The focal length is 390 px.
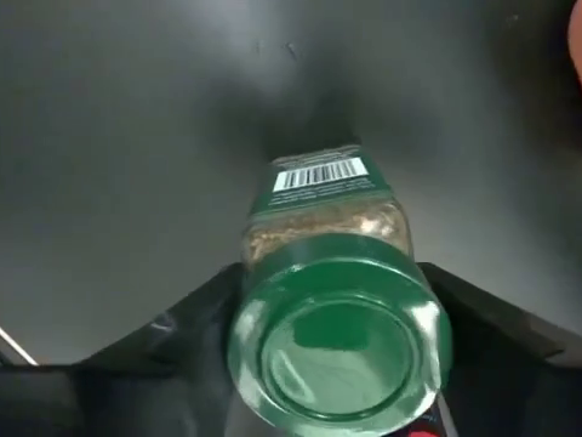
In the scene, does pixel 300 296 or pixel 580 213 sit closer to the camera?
pixel 300 296

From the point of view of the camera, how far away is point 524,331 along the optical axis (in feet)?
0.22

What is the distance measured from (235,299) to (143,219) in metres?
0.12

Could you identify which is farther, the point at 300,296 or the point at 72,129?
the point at 72,129

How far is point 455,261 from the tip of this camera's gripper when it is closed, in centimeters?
9.5

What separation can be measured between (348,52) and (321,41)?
11mm

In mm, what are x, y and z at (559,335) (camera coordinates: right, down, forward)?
(46, 20, 65)

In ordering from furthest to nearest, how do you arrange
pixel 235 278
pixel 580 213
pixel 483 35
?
pixel 580 213, pixel 483 35, pixel 235 278

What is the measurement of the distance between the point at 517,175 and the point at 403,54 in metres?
0.07

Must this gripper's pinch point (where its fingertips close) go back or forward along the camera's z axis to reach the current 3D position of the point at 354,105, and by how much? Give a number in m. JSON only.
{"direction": "forward", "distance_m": 0.051}

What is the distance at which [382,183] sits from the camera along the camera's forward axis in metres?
0.11

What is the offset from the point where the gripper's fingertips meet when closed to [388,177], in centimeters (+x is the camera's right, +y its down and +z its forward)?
(2.8, -3.6, 6.1)

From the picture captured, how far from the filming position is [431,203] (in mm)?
172

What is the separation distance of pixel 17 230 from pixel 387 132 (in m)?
0.18

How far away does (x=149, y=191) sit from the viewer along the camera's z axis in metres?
0.18

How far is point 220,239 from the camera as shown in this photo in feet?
0.61

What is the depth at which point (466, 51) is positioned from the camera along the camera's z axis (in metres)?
0.15

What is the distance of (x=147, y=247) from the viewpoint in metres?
0.19

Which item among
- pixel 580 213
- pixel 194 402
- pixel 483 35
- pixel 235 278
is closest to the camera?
pixel 194 402

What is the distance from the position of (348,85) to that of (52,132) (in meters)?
0.13

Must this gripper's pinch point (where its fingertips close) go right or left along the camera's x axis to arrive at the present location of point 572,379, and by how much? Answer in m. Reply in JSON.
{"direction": "right", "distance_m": 0.024}

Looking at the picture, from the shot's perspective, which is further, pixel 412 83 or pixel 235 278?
pixel 412 83

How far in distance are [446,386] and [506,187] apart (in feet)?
0.37

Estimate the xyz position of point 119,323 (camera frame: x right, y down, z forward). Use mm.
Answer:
(-89, 54, 208)

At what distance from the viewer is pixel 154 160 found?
174 millimetres

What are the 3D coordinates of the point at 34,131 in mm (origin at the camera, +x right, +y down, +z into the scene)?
(-111, -38, 174)

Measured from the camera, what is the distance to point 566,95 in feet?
0.50
